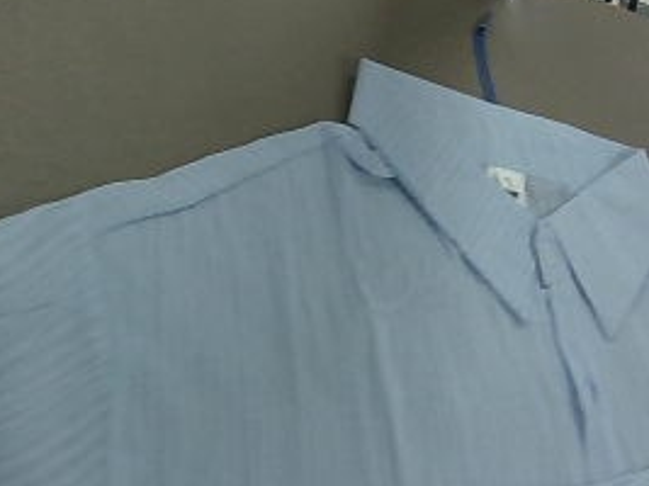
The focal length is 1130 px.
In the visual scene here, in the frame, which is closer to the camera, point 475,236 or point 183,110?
point 183,110

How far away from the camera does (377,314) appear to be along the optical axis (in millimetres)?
460

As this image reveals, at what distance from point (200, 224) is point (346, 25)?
15.5 cm

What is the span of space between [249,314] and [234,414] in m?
0.040

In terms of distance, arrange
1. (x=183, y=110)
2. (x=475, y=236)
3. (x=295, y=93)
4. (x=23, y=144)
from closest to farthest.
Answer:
(x=23, y=144), (x=183, y=110), (x=295, y=93), (x=475, y=236)

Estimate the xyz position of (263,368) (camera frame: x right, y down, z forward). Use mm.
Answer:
(-22, 44, 408)

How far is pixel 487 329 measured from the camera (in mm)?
500

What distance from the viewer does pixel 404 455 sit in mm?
436

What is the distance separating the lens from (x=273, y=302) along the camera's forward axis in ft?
1.392

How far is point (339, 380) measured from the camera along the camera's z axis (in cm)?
43.0

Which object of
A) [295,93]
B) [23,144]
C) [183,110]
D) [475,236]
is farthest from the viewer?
[475,236]

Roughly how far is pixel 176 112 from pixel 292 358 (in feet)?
0.340

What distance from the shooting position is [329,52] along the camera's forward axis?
509mm

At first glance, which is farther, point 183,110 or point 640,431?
point 640,431

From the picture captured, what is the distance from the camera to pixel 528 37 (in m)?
0.630

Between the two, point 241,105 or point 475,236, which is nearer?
point 241,105

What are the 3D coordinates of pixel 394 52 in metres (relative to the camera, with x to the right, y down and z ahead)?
(0.034, -0.092, 0.542)

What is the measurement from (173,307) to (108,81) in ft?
0.297

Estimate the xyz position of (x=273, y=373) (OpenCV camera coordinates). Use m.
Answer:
(-0.019, 0.046, 0.410)

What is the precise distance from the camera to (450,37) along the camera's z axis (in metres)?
0.578

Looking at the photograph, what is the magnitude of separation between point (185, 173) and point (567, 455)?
0.208m

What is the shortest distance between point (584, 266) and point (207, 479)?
266mm

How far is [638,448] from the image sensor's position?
0.535m
